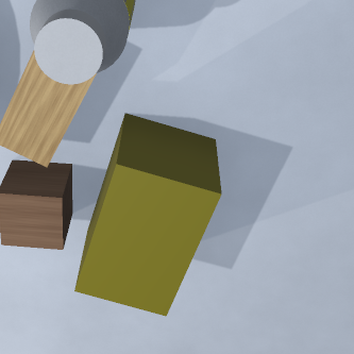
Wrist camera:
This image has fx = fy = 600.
Compared with the block at (39, 114), is the bottle at (83, 16) farther from the camera?
No
Compared with point (318, 26), is point (246, 238) farther from the camera?
Yes
Compared with point (28, 15), is point (123, 335) farther from the camera?
Yes
Let me know the depth of point (295, 270). [centimeters]
45.1 centimetres
If you measured straight from the bottle at (83, 16) to point (246, 238) with a ruler, what would you get in centimeters?
23.1 centimetres
Is point (74, 296) in excess of 30 centimetres from the lens?
Yes
